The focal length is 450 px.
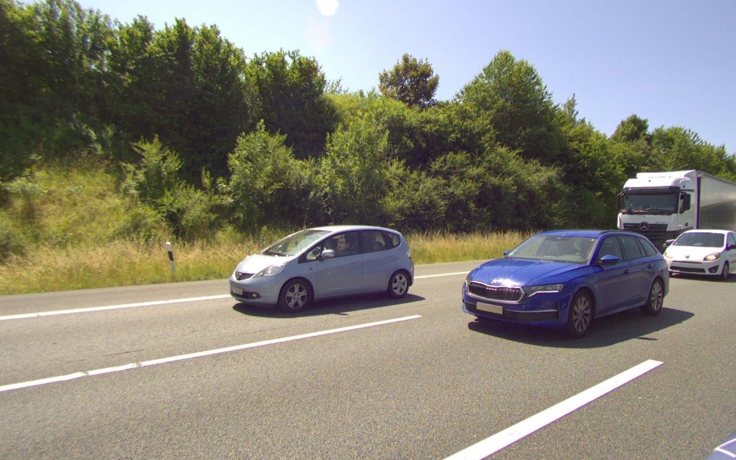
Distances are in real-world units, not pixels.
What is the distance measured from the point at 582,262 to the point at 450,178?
829 inches

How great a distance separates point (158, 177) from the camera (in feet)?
58.3

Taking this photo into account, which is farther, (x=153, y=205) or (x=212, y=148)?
(x=212, y=148)

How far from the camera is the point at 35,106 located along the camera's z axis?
20.0m

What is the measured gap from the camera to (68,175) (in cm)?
1743

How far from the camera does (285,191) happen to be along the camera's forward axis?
23.6 m

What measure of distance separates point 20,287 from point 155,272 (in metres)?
2.86

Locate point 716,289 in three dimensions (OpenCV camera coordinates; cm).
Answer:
(863, 143, 1101)

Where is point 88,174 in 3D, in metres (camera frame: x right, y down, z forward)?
(-11.19, -2.12, 17.94)

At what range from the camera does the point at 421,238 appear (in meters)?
19.3

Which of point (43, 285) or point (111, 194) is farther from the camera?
point (111, 194)

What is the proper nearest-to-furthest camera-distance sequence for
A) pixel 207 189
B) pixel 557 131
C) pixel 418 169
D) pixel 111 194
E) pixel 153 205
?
pixel 153 205 → pixel 111 194 → pixel 207 189 → pixel 418 169 → pixel 557 131

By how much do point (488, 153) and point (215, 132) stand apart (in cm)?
1689

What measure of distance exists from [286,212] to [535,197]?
17738 millimetres

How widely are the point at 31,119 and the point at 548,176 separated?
28.8 meters

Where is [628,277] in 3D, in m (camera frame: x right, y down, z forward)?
(4.05, 0.70, 6.92)

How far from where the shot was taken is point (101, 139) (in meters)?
19.7

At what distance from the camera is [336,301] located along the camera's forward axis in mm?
8781

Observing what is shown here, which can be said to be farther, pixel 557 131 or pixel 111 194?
pixel 557 131

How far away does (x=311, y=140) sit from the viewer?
26.5m

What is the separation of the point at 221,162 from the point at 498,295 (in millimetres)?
19823

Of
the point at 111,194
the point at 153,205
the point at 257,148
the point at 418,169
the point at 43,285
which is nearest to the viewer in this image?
the point at 43,285

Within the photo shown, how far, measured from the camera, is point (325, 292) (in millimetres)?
8173
